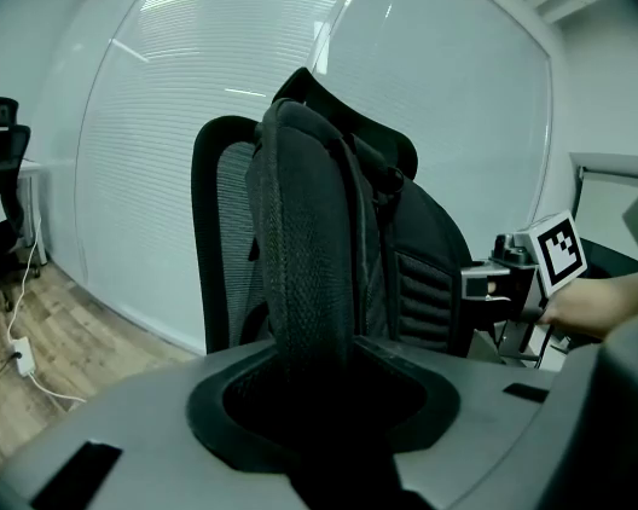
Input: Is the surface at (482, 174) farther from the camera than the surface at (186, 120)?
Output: yes
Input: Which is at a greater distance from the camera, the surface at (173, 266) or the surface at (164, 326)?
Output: the surface at (164, 326)
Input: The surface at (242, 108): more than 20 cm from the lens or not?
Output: yes
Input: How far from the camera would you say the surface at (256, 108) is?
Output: 47.3 cm
